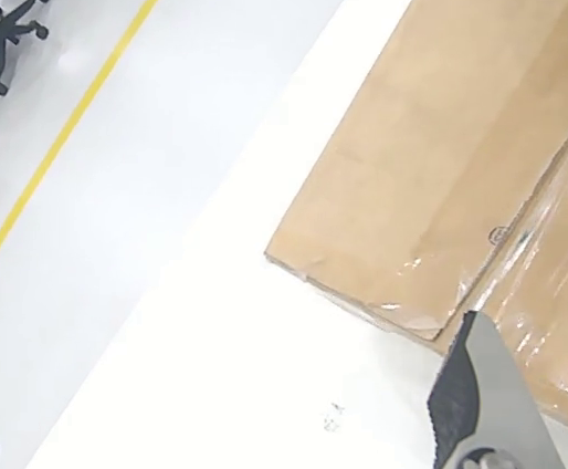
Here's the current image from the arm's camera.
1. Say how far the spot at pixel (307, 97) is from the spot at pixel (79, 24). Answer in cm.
roughly 240.2 centimeters
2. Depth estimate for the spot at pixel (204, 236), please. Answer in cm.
Looks like 58.2 centimeters.
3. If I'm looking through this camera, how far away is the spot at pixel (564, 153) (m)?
Somewhere near 0.254 meters.
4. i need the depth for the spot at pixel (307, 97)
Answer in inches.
About 23.0 inches from the camera.
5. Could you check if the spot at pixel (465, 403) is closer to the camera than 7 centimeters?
no
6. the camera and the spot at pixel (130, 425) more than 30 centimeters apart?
yes
